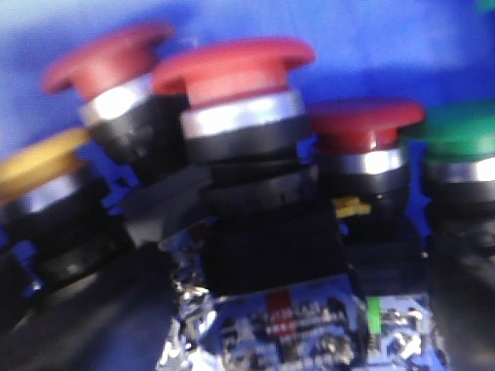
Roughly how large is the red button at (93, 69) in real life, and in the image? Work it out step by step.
Physical span ~ 3.6 cm
Endpoints: (46, 92), (173, 31)
Span in pixels = sqrt((173 - 46)**2 + (92 - 31)**2) = 141 px
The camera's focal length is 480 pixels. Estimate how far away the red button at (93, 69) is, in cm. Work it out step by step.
Distance from the camera = focal length * physical span / span in pixels = 480 * 3.6 / 141 = 12.3 cm
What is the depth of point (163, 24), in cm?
12.4
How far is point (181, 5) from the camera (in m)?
0.146
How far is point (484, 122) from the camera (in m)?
0.122
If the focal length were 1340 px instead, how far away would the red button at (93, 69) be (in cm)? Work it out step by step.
Distance from the camera = focal length * physical span / span in pixels = 1340 * 3.6 / 141 = 34.2 cm
